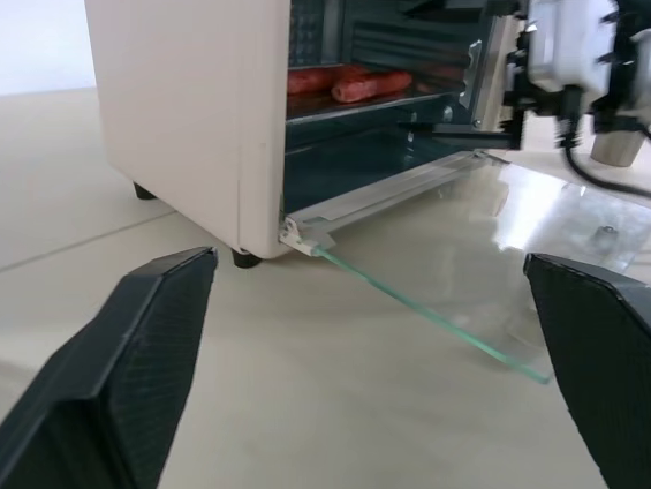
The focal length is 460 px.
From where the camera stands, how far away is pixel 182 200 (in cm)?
30.7

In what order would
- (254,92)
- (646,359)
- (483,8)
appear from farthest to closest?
(483,8), (254,92), (646,359)

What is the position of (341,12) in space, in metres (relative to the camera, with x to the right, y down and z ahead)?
(0.015, -0.216, 0.415)

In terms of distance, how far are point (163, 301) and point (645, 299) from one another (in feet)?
0.251

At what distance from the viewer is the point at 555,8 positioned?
0.266 metres

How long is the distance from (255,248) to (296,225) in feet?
0.112

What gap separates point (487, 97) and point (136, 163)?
28.0 cm

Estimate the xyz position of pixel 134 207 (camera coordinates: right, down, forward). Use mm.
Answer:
(-152, -30, 365)

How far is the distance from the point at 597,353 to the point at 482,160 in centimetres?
35.2

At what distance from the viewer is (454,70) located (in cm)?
39.5

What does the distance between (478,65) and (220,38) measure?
0.230 m

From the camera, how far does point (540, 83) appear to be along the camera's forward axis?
0.287 meters

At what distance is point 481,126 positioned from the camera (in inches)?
15.03

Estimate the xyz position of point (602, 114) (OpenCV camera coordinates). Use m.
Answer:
(0.186, -0.088, 0.296)

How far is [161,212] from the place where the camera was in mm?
358

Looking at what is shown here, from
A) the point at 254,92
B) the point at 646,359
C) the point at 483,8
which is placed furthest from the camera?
the point at 483,8

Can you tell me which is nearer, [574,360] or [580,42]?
[574,360]

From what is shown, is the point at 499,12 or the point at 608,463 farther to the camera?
the point at 499,12

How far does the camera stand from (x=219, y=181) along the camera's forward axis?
0.271m

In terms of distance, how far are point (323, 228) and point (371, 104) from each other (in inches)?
6.27

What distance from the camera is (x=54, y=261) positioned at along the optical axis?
30.0 centimetres

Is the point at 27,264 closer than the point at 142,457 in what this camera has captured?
No

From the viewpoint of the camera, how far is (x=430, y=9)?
14.00 inches
